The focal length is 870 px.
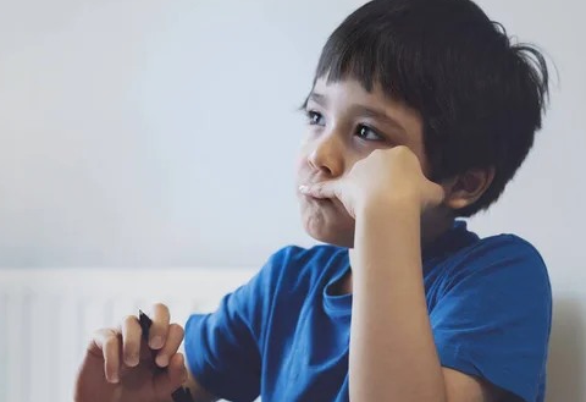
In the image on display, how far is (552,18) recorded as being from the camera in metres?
1.16

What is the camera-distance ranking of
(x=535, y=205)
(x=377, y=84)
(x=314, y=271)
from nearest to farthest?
(x=377, y=84), (x=314, y=271), (x=535, y=205)

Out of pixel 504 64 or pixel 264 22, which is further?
pixel 264 22

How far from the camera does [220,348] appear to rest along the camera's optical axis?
3.34ft

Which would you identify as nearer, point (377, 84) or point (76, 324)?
point (377, 84)

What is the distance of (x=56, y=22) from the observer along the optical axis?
1660 millimetres

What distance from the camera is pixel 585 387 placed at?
1.09 m

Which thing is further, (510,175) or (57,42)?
(57,42)

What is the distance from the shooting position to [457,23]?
0.86 metres

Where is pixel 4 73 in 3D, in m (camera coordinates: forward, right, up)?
(1.70, -0.57, 0.25)

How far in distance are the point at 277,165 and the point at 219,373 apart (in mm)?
485

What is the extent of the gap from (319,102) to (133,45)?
83cm

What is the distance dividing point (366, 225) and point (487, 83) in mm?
251

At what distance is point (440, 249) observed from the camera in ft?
2.93

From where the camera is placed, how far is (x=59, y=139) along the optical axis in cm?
166

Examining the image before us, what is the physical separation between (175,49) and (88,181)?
31 cm

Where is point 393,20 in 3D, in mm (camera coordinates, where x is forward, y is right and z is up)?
(842, 98, 175)

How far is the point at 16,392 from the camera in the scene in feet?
5.39

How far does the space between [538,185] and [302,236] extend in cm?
40

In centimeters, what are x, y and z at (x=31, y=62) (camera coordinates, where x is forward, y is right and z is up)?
(168, -51, 27)

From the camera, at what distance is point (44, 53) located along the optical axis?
5.47 feet

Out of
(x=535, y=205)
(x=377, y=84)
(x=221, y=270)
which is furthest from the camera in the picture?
(x=221, y=270)

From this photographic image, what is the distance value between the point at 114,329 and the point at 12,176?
97 centimetres
